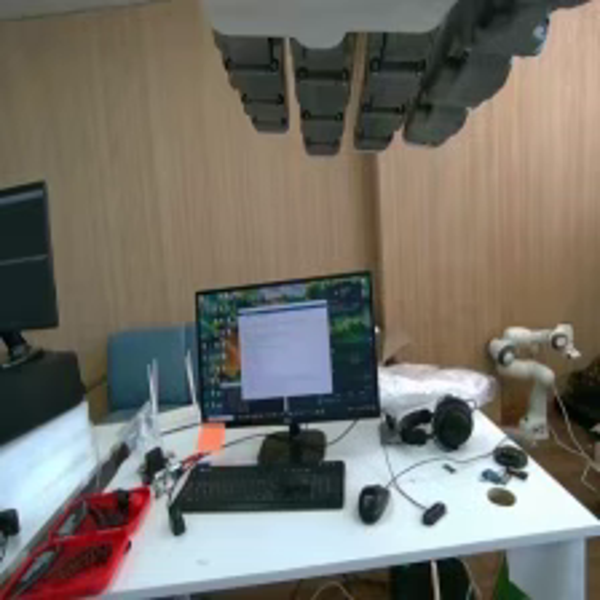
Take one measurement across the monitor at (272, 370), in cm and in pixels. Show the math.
Physical span ≈ 53.1 cm
Edges: (202, 375), (376, 364)
Span in the image = √((376 - 202)² + (375 - 364)²) = 174 px
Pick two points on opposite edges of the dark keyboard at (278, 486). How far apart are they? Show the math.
Physical span ≈ 44.0 cm
Edges: (180, 491), (343, 484)
Span in the image = √((343 - 180)² + (491 - 484)²) = 163 px
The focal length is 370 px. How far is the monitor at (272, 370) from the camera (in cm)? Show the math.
Distance from the camera = focal length · physical span / span in the image = 370 · 53.1 / 174 = 112.9 cm
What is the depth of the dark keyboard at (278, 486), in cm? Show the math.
Distance from the camera = focal length · physical span / span in the image = 370 · 44.0 / 163 = 99.9 cm
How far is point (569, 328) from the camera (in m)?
2.565
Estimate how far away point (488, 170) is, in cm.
265.2
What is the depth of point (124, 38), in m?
2.751
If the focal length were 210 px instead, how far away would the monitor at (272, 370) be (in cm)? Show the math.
Distance from the camera = focal length · physical span / span in the image = 210 · 53.1 / 174 = 64.1 cm
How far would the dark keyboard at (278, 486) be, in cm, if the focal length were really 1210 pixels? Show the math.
Distance from the camera = focal length · physical span / span in the image = 1210 · 44.0 / 163 = 326.6 cm
